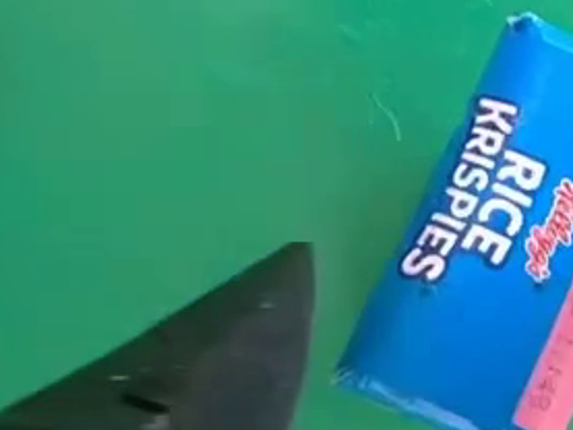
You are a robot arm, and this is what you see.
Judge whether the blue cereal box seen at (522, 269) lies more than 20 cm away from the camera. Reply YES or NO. NO
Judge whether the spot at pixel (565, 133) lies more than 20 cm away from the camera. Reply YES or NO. NO
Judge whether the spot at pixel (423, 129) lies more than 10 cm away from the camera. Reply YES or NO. YES
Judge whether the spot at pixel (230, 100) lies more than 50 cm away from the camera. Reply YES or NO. NO
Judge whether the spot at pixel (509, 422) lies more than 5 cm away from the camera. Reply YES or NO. YES
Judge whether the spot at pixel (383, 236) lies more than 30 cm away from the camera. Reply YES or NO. NO
